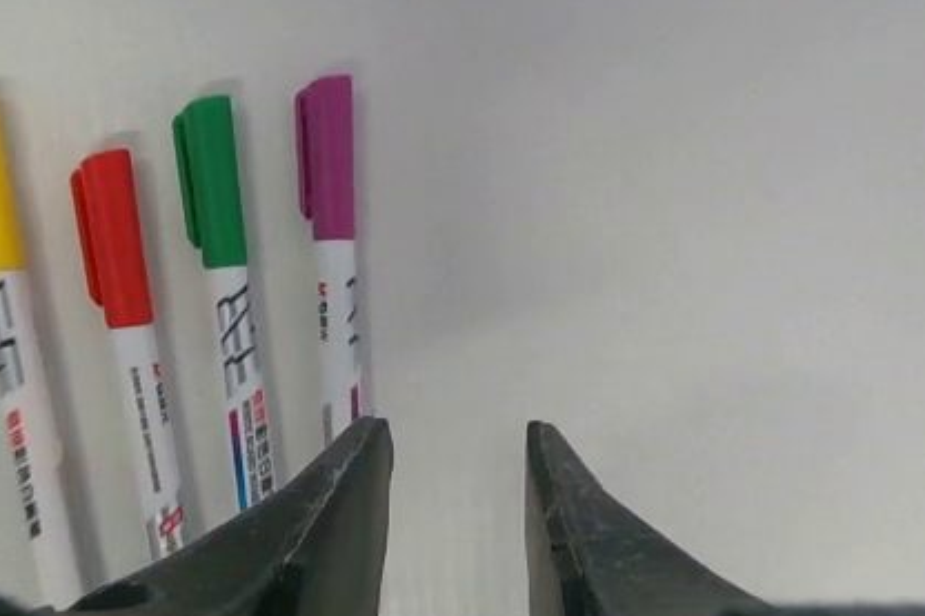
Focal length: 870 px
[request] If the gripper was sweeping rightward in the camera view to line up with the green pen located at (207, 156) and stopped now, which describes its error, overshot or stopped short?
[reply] Overshot.
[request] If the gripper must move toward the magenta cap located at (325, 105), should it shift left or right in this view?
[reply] Left.
